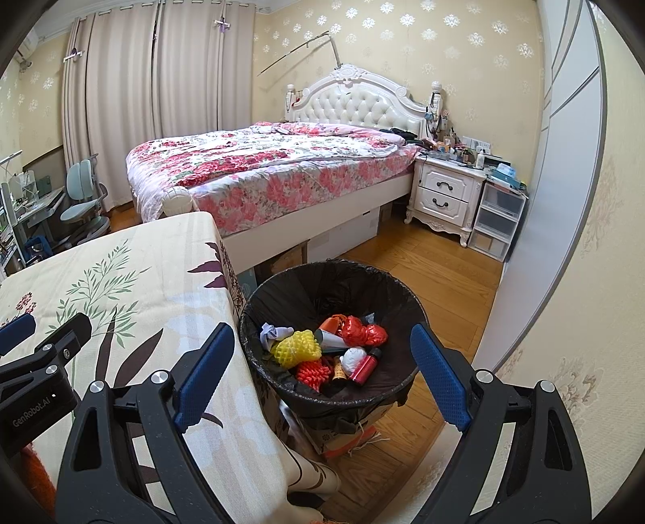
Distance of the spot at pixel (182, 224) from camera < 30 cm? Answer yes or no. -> no
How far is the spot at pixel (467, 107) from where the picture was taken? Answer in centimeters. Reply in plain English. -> From the viewpoint of this photo, the spot at pixel (467, 107) is 155.6 cm away.
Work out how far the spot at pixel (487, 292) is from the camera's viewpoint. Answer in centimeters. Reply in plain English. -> The spot at pixel (487, 292) has a depth from the camera of 126.1 cm.
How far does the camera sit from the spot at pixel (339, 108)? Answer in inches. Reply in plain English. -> The estimated depth of the spot at pixel (339, 108) from the camera is 89.8 in.
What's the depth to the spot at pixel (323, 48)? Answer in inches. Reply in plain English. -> The distance from the camera to the spot at pixel (323, 48) is 82.9 in.
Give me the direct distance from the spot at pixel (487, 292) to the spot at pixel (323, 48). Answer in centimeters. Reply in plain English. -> From the spot at pixel (487, 292) to the spot at pixel (323, 48) it is 295.3 cm.
